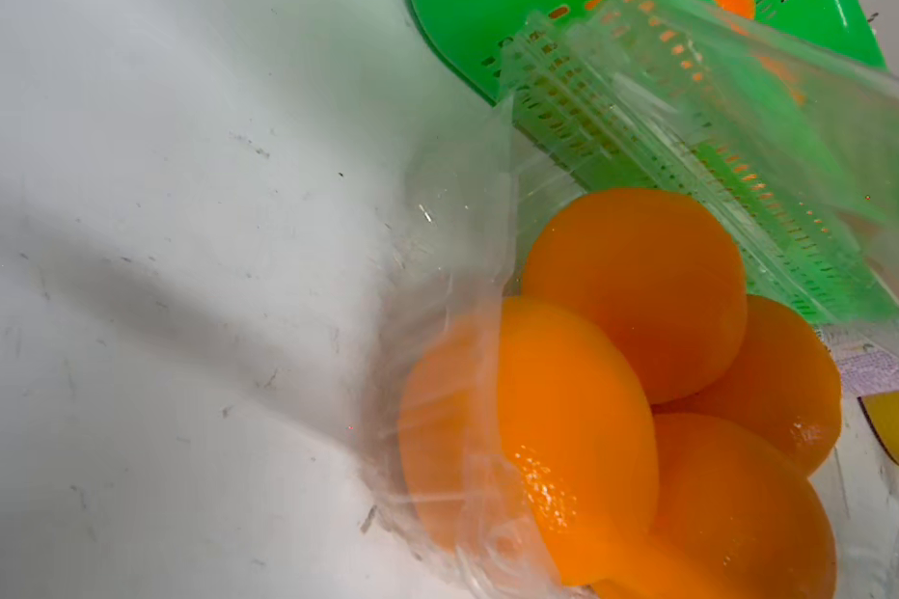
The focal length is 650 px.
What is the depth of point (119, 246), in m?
0.159
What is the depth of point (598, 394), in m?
0.166
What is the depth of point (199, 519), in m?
0.152
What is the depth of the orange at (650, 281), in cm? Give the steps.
Real span: about 6.9 cm
Opposite edges: (563, 209), (735, 353)
Span in the image = sqrt((735 - 563)^2 + (353 - 209)^2) = 224 px
Distance = focal length * real span / span in the image = 650 * 6.9 / 224 = 20.0 cm
